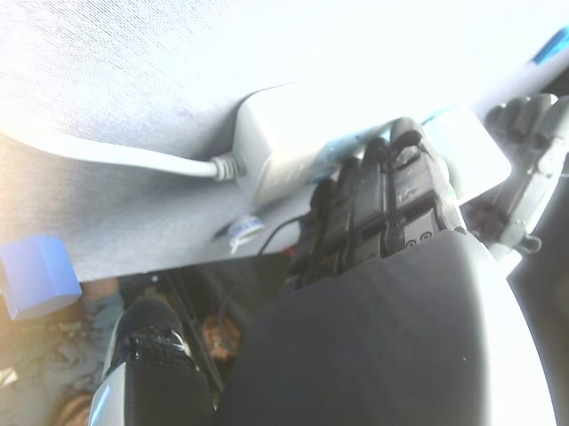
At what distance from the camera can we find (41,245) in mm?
154

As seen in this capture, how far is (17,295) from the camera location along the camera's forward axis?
140mm

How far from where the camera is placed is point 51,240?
0.160 m

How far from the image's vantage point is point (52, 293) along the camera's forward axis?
0.484ft

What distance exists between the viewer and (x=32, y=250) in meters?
0.150

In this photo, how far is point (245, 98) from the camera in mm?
145

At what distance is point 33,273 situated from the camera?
0.482 ft
